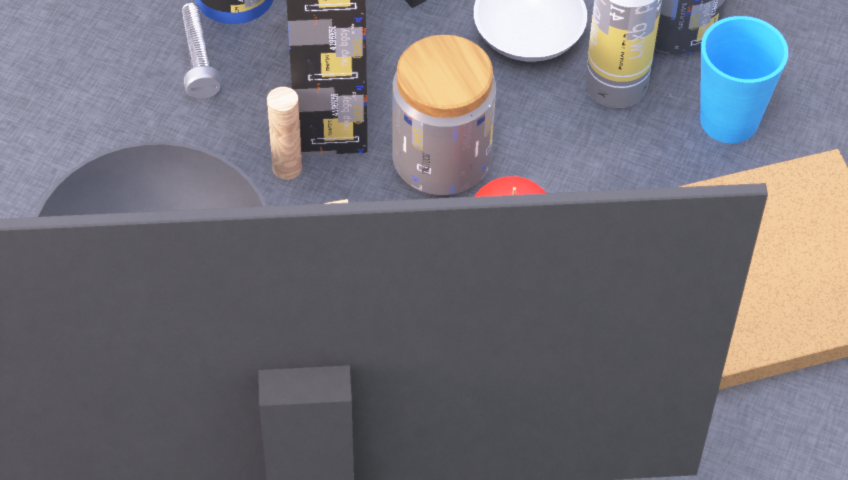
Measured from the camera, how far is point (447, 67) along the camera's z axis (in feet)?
5.240

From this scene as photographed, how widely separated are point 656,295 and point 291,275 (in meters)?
0.215

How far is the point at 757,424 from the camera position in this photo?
1.551 m

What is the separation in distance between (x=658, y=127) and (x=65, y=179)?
0.487m

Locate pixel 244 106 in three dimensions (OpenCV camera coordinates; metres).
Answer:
(-0.149, -0.111, 1.719)

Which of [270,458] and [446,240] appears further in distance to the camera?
[270,458]

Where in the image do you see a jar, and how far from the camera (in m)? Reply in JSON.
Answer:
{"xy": [443, 114], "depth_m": 1.582}

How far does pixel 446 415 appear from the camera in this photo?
1308 mm

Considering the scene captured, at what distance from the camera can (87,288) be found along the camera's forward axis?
1.164 m

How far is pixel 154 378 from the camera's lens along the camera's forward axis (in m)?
1.247

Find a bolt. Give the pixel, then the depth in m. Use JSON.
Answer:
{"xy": [200, 71], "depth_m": 1.700}

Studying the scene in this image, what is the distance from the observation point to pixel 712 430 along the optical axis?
154.7cm

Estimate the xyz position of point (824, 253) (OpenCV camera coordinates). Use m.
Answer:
(0.313, 0.011, 1.617)

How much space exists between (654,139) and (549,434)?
437 mm

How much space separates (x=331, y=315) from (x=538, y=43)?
24.07 inches

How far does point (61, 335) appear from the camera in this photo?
1.202 m

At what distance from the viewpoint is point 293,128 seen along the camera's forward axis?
162.5 centimetres

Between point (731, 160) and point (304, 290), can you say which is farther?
point (731, 160)
